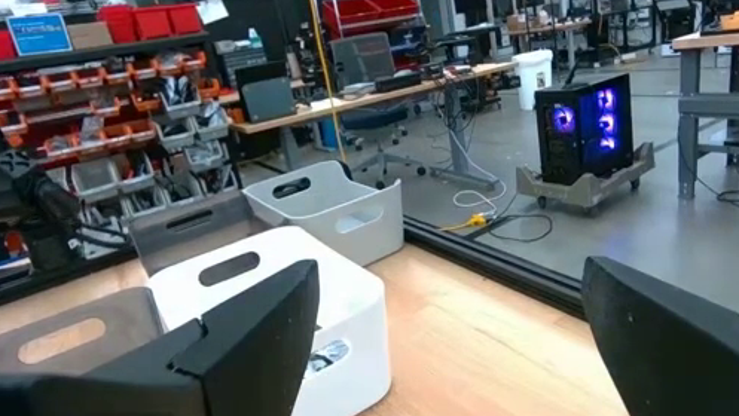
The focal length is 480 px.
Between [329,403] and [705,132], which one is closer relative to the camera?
[329,403]

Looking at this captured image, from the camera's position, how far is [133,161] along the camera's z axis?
2.099 metres

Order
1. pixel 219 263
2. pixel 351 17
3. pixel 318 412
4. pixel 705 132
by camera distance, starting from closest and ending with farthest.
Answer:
pixel 318 412, pixel 219 263, pixel 705 132, pixel 351 17

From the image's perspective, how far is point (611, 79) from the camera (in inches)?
96.27

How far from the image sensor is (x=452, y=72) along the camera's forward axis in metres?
2.899

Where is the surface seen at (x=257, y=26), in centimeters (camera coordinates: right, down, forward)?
(-93.1, -153.3, 404.9)

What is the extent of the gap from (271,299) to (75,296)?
2.196 feet

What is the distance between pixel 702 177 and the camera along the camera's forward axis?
2.468m

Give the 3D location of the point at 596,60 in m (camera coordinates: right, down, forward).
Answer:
(2.181, -1.416, 4.391)

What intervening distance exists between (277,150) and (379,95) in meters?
0.762

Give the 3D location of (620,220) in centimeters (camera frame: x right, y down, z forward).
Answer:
(120.3, 6.1, 221.1)

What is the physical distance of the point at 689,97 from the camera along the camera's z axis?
2.206 m

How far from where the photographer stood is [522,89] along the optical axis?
395.3 cm

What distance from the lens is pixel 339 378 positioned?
32.1 centimetres

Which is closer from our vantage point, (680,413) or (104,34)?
(680,413)

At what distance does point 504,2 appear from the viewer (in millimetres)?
4226

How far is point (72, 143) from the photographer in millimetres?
1904

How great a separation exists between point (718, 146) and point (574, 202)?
0.753m

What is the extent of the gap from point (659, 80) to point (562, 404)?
15.713ft

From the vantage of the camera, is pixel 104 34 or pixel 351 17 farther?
pixel 351 17

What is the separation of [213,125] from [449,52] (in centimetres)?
197.7

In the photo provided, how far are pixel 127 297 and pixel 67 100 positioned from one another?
183.7 cm

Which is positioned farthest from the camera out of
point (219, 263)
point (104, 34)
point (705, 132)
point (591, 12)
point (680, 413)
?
point (591, 12)
